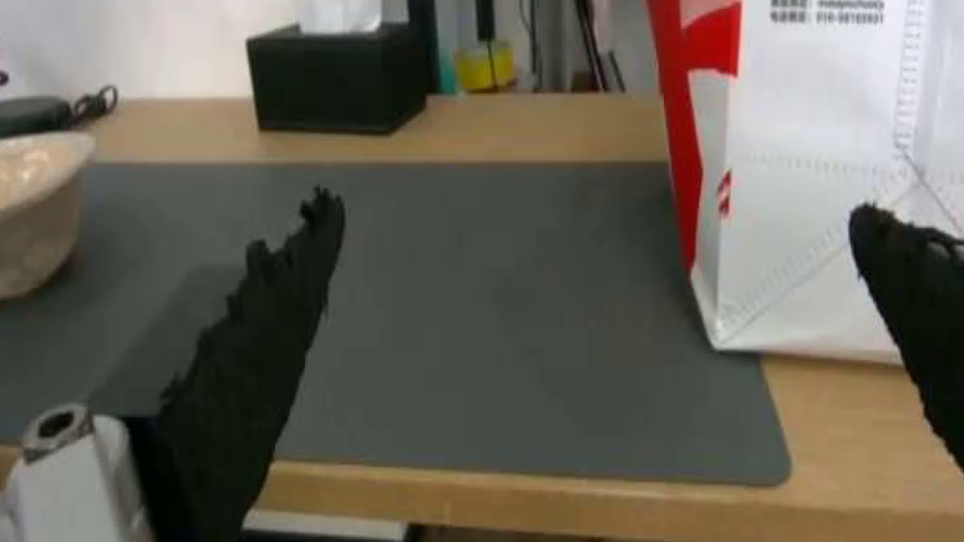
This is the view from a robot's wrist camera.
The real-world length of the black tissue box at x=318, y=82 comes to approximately 9 inches.
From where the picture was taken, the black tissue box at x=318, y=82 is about 31 inches away.
